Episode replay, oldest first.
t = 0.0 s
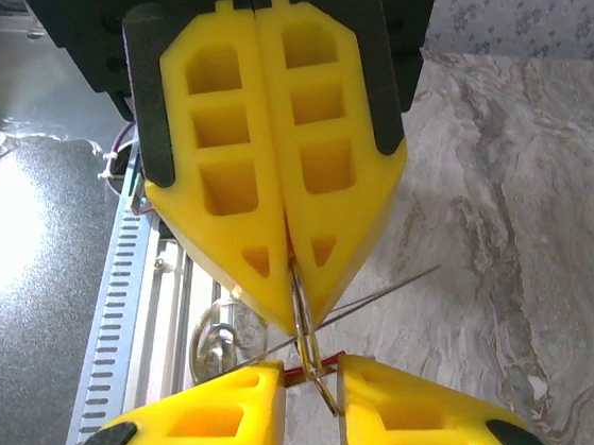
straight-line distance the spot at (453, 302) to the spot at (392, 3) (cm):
37.6
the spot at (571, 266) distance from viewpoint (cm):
46.6
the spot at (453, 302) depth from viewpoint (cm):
43.1
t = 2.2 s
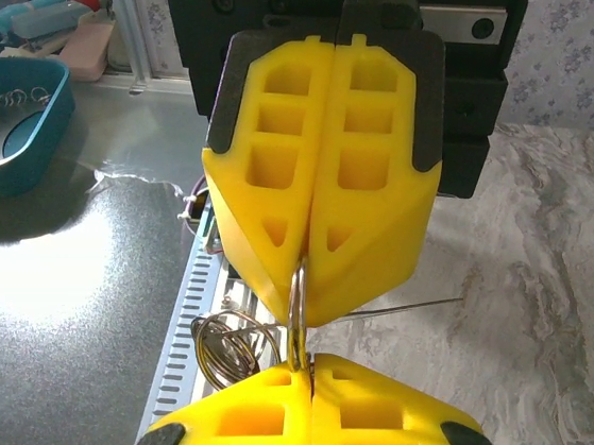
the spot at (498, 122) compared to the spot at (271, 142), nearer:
spot at (271, 142)
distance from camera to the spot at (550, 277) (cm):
49.4
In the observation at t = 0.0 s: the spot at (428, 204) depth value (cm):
49.8
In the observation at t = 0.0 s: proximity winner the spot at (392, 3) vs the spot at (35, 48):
spot at (392, 3)
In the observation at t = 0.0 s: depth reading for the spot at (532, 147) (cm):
56.8
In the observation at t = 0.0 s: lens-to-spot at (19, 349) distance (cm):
37.4
